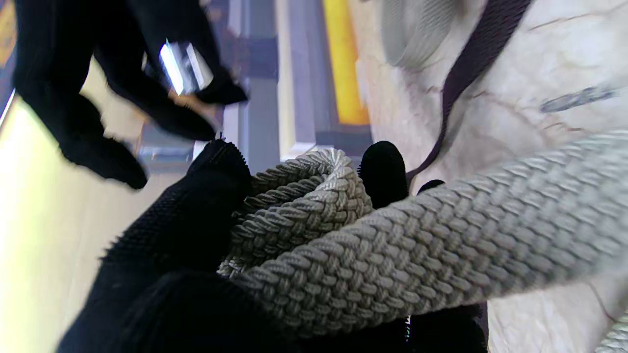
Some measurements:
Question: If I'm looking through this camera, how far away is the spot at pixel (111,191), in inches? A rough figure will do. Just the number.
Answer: 16

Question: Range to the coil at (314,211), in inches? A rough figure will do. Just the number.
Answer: 3

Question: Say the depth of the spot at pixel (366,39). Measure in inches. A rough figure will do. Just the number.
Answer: 20

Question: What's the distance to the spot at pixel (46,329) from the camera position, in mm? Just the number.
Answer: 340

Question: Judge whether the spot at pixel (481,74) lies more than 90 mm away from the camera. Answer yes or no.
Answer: Yes

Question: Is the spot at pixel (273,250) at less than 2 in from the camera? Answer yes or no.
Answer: No

